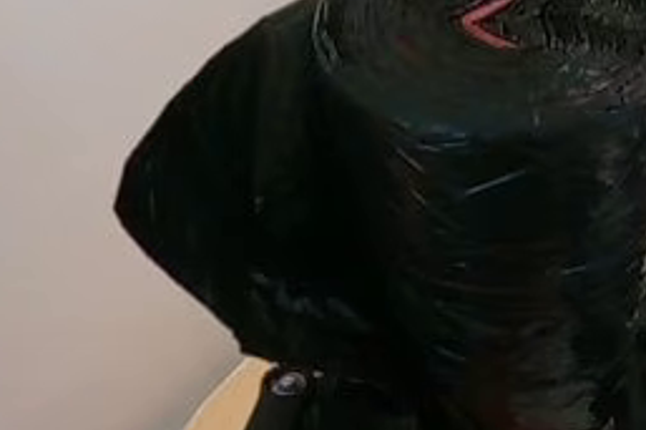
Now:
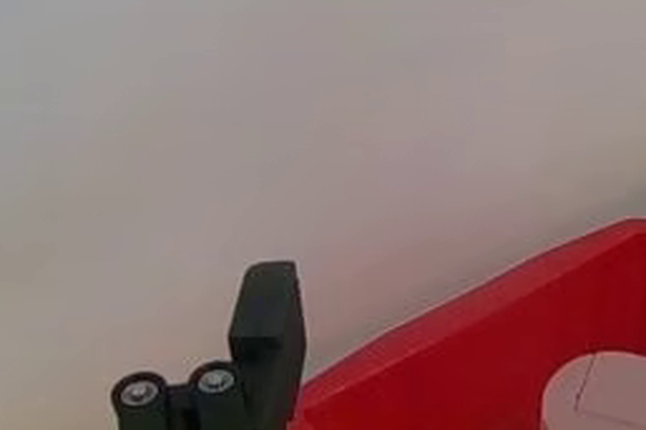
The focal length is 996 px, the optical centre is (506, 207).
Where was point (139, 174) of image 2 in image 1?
out of view
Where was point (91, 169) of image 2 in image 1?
out of view
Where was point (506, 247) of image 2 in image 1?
out of view
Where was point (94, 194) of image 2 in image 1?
out of view
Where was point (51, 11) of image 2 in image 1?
out of view
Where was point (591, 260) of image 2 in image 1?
out of view
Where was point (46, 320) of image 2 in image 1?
out of view
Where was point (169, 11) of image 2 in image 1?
out of view
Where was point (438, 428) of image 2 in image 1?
out of view
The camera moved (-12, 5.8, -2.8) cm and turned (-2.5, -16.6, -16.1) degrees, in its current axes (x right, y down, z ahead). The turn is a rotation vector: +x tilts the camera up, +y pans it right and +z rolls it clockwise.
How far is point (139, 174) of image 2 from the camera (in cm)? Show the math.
In image 1: out of view, so can't triangulate
Estimated depth ≈ 36.4 cm
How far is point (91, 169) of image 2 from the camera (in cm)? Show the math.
In image 1: out of view, so can't triangulate
Estimated depth ≈ 35.1 cm
